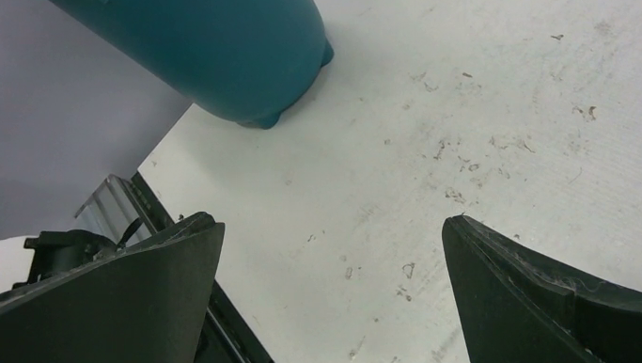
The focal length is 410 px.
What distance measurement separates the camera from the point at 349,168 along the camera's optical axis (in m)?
0.446

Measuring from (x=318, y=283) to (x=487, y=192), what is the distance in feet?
0.593

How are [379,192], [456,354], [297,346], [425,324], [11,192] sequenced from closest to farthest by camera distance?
[456,354] → [425,324] → [297,346] → [379,192] → [11,192]

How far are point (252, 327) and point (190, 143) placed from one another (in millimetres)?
318

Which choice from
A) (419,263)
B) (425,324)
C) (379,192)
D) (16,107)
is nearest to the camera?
(425,324)

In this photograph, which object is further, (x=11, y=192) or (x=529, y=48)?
(x=11, y=192)

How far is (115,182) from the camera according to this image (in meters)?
0.671

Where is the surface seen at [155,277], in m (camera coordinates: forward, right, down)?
(0.099, -0.039, 0.023)

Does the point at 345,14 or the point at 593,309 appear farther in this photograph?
the point at 345,14

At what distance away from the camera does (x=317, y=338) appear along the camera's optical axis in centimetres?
37.7

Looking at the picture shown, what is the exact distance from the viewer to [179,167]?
611 millimetres

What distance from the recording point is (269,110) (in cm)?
48.3

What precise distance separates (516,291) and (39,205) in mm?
733

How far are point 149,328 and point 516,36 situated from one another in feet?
1.445

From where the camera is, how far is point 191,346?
12.5 cm

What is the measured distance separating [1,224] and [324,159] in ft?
1.684

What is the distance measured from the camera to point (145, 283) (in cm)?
9.4

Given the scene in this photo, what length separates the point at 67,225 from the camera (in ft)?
2.256

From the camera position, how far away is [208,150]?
1.948 feet

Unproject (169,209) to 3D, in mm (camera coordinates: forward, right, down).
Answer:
(577, -209, 38)

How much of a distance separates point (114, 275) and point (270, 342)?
33.9 centimetres

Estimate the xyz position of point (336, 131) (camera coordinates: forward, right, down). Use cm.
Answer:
(48.1, 1.9, -5.9)

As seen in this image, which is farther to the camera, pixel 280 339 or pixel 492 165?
pixel 280 339
